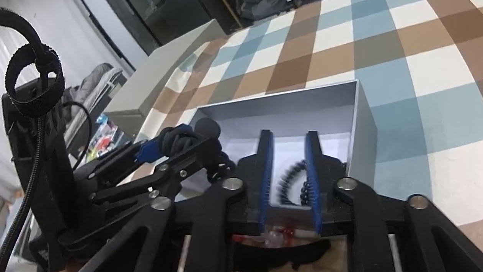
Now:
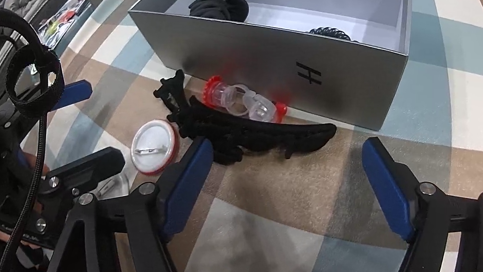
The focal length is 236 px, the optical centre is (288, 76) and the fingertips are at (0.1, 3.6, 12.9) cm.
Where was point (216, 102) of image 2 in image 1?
[242, 241]
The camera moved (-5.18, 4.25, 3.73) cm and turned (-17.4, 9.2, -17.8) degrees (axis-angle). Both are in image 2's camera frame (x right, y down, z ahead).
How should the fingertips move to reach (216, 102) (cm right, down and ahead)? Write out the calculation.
Same point in image 1: (242, 241)
Lens distortion: too large to triangulate
Depth by eye ≈ 14.2 cm
Right of the camera ≈ -4.5 cm
Down from the camera ≈ 1.6 cm
From the fingertips = (right, down, depth) - fingertips = (-4.5, 1.6, 14.2) - (0.1, 3.6, 12.9) = (-4.6, -2.0, 1.3) cm
If I closed now, would that point be between the fingertips? no
